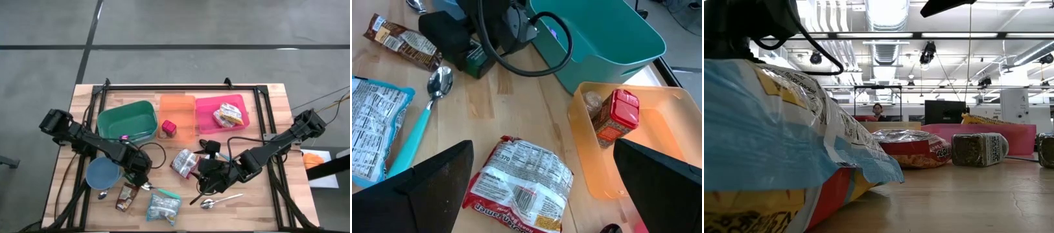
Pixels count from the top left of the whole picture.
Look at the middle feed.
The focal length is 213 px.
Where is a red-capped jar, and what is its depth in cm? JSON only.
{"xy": [614, 116], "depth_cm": 31.3}
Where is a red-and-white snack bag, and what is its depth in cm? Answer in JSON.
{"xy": [520, 181], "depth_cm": 26.8}
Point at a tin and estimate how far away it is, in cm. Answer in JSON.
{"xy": [476, 60], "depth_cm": 36.8}
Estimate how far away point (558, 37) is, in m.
0.509
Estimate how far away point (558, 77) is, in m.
0.423
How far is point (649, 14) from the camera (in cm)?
274.4
